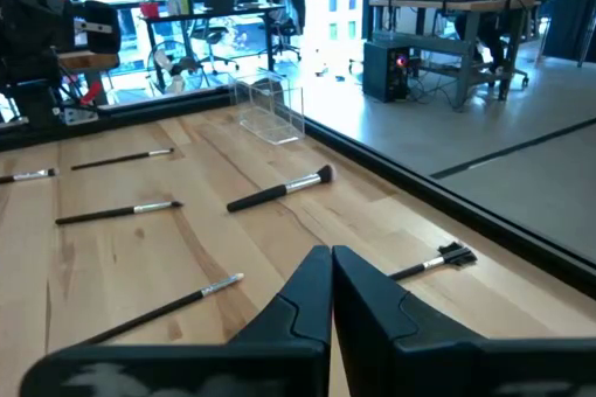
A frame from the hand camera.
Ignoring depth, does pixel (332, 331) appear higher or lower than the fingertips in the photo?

lower

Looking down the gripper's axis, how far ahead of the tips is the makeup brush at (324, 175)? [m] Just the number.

0.334

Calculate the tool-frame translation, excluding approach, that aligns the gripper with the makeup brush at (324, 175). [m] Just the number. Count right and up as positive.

0.017, -0.075

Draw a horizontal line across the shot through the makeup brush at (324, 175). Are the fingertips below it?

yes

